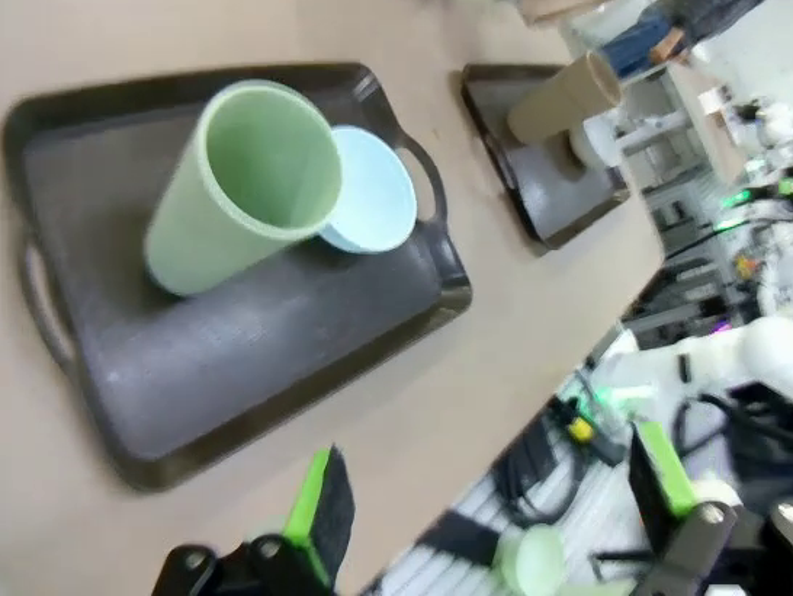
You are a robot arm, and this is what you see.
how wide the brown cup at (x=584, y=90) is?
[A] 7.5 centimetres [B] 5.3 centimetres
A
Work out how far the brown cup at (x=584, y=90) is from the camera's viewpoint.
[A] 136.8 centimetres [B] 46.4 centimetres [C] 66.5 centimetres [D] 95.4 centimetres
C
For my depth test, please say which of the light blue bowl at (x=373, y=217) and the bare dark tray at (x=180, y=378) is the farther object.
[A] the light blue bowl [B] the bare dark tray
A
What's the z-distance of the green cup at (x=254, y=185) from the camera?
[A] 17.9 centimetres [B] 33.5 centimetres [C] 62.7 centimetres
B
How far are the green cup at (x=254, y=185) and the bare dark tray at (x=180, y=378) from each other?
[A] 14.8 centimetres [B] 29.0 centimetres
A
